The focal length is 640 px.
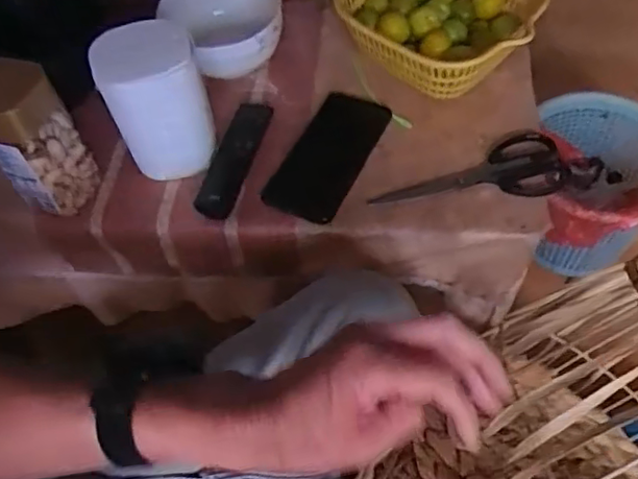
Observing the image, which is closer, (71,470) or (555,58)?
(71,470)

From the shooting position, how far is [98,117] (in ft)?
2.41

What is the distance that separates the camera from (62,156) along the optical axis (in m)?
0.60

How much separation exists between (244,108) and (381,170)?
170 millimetres

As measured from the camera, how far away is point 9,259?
0.70m

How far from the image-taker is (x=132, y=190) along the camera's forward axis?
2.128ft

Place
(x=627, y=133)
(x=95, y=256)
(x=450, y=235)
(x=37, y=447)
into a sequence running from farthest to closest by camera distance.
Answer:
1. (x=627, y=133)
2. (x=95, y=256)
3. (x=450, y=235)
4. (x=37, y=447)

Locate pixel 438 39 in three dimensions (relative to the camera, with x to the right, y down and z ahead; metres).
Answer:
(0.127, -0.213, 0.671)

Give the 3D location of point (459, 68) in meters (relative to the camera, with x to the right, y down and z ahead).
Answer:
(0.139, -0.169, 0.624)

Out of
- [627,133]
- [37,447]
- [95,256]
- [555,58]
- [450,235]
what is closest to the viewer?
[37,447]

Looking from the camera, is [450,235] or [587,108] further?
[587,108]

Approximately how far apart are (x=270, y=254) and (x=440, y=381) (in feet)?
1.06

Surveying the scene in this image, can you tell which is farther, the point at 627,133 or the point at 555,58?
the point at 555,58

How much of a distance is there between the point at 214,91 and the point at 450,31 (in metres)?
0.27

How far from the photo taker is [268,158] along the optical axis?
25.88 inches

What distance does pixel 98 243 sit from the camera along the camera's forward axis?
0.67 m

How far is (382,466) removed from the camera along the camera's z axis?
1.491 ft

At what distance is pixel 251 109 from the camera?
69.9 cm

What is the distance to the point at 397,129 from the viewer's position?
680mm

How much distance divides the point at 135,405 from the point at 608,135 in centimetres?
86.3

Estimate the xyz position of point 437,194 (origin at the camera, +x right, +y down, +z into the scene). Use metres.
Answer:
(0.117, -0.044, 0.621)

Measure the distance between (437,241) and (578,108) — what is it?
1.696ft

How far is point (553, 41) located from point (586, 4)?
0.439 ft
